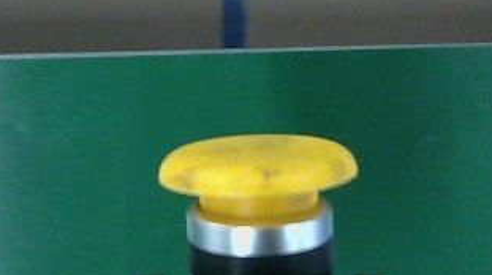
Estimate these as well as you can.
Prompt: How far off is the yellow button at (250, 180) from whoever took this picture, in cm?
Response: 14.7 centimeters.

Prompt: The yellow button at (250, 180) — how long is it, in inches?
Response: 1.6 inches.

